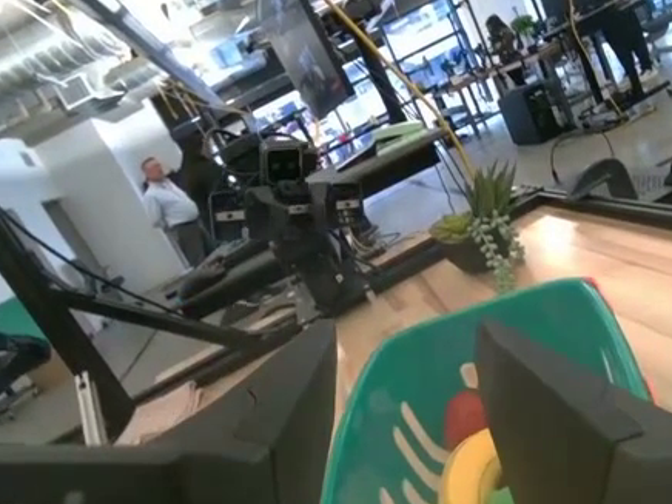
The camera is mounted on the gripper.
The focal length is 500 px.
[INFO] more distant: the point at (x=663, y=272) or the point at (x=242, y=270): point at (x=242, y=270)
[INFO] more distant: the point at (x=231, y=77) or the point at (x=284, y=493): point at (x=231, y=77)
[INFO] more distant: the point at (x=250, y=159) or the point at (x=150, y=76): point at (x=150, y=76)
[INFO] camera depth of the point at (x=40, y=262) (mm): 721
